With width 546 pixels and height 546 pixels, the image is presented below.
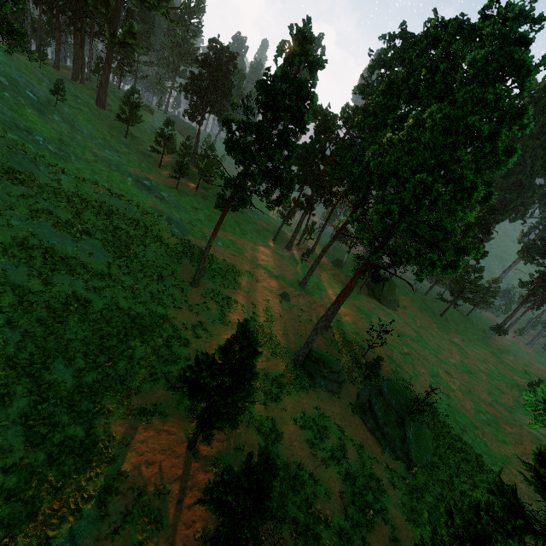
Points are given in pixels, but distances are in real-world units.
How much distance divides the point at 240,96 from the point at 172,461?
86.9 metres

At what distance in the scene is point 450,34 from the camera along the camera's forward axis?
29875 millimetres

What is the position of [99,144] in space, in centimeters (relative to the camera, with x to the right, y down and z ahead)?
(-2572, -1902, 4044)

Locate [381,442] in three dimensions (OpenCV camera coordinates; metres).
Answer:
(9.65, 15.02, 24.22)

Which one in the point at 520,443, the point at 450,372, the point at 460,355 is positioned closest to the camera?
the point at 520,443

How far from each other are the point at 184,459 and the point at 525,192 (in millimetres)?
95104

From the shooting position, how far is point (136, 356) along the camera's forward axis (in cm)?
1941

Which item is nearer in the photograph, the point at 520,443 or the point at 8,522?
the point at 8,522

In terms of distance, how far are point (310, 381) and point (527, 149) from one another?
82.5 metres

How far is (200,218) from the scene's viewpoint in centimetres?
4484

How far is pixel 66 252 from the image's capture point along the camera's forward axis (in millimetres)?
22172

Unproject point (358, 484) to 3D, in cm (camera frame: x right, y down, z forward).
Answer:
(608, 1496, 1934)

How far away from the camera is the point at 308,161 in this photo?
51.7 meters

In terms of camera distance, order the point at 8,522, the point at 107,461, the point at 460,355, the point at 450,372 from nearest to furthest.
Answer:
the point at 8,522
the point at 107,461
the point at 450,372
the point at 460,355

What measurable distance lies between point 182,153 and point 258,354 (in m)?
40.3

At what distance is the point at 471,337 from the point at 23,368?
249ft

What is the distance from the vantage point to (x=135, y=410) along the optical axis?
54.8ft

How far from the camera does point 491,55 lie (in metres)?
16.9

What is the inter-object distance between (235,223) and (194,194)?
8911 millimetres

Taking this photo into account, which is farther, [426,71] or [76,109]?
[76,109]

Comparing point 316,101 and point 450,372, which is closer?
point 316,101

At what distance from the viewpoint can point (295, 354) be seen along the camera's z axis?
2983 centimetres

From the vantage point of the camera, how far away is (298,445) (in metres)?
19.9
